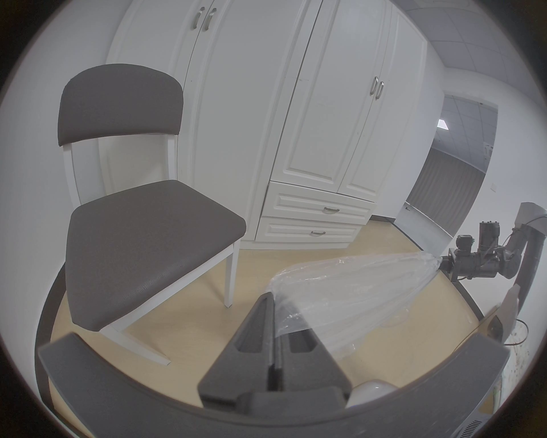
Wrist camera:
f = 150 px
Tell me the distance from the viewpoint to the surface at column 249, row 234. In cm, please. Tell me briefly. Depth: 81.0 centimeters.
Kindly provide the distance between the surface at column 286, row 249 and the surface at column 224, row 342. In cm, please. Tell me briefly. Just about 64.9 centimeters.
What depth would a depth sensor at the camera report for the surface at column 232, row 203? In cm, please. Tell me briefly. About 67.3 centimeters.
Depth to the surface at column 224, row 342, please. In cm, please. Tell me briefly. Somewhere near 43.1 centimeters.
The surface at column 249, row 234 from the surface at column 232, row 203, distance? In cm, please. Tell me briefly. Close to 21.9 centimeters.
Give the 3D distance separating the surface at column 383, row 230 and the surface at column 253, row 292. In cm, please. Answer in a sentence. My estimate is 193.2 centimeters.
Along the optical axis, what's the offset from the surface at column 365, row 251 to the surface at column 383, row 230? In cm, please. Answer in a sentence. My estimate is 54.1 centimeters.
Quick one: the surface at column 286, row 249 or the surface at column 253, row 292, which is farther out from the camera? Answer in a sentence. I'd go with the surface at column 286, row 249.
